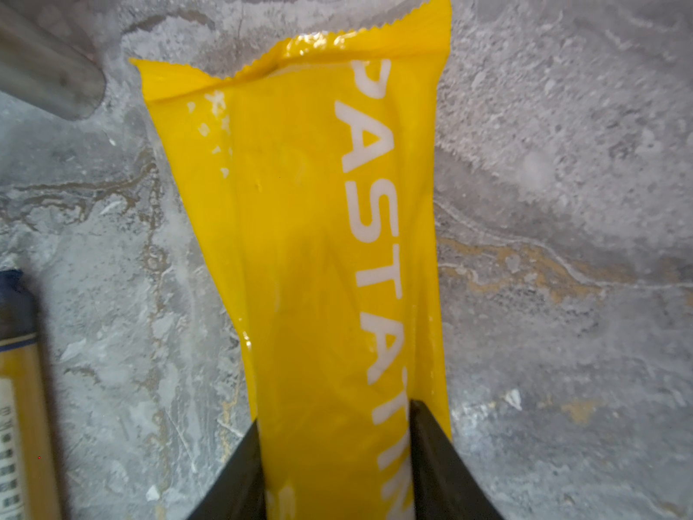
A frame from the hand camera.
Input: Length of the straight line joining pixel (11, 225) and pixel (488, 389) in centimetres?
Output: 20.1
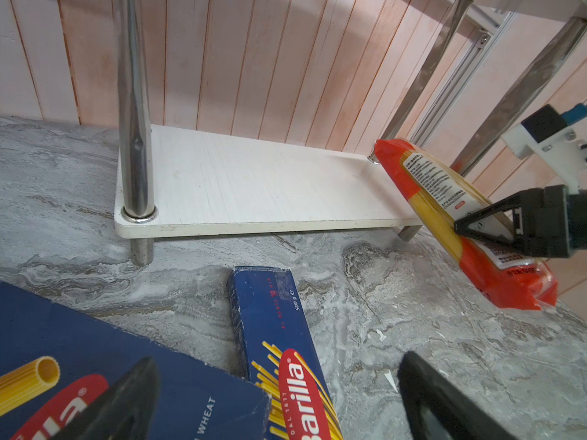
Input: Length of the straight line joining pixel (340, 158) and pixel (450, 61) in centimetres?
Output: 51.1
